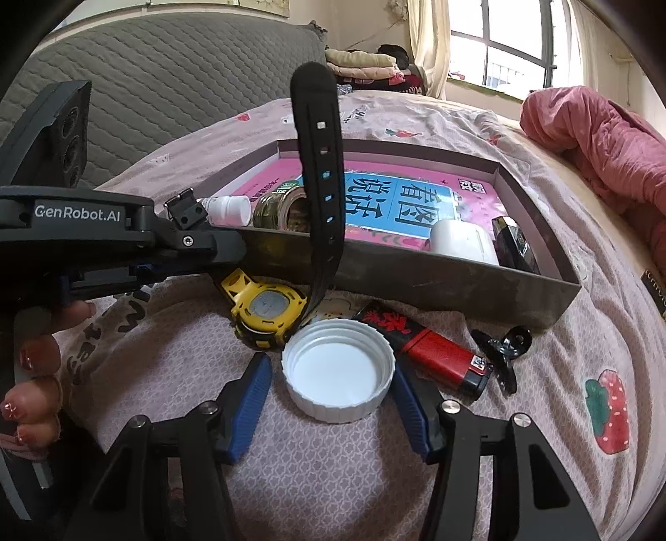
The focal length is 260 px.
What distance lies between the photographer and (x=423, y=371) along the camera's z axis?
11.6 centimetres

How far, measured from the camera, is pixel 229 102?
71.5 centimetres

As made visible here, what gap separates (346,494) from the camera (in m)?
0.078

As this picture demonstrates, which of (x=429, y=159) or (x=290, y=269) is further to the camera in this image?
(x=429, y=159)

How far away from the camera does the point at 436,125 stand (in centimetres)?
45.2

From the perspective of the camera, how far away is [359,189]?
232mm

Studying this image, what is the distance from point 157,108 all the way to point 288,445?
86.2 cm

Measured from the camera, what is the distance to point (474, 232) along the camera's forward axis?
0.142 m

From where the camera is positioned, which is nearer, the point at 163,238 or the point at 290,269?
the point at 163,238

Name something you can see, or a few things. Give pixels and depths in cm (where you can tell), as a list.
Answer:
- tray (416,279): 12.6 cm
- grey headboard (167,83)
- white lid (338,371): 11.0 cm
- yellow watch (267,310): 13.8 cm
- black clip (506,348): 11.0 cm
- red lighter (433,354): 11.7 cm

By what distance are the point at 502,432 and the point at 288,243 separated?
131 mm

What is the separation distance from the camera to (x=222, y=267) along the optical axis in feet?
0.469

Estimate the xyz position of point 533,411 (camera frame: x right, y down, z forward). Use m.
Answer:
(0.105, 0.062, 0.090)

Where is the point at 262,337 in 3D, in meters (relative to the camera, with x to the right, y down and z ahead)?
(-0.036, 0.024, 0.129)

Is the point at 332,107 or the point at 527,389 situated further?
the point at 527,389

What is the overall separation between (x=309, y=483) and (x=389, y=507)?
1.34 inches

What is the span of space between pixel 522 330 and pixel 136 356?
0.749 feet

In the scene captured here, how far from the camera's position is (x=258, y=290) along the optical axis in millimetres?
148
